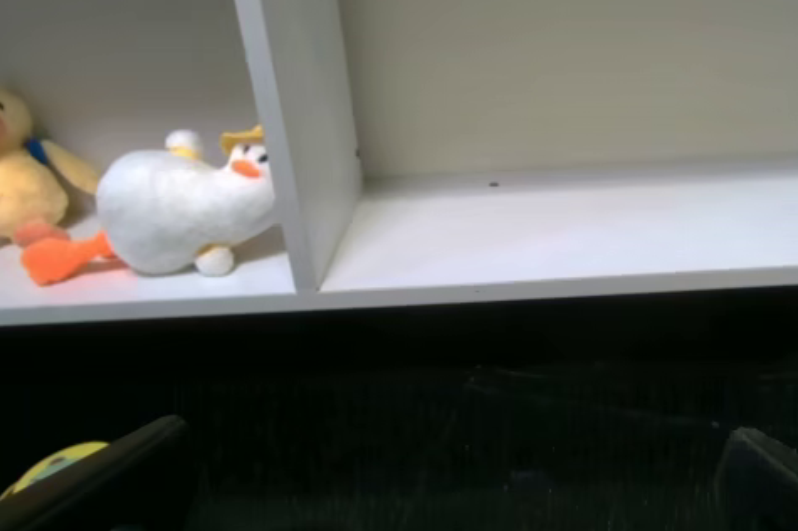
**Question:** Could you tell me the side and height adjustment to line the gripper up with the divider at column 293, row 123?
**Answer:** Left: 0.092 m, up: 0.000 m

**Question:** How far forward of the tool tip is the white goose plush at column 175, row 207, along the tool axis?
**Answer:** 0.217 m

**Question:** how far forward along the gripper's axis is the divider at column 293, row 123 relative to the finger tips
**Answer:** 0.219 m

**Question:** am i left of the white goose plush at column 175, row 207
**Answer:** No

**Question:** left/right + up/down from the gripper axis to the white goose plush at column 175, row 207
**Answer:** Left: 0.167 m, down: 0.048 m

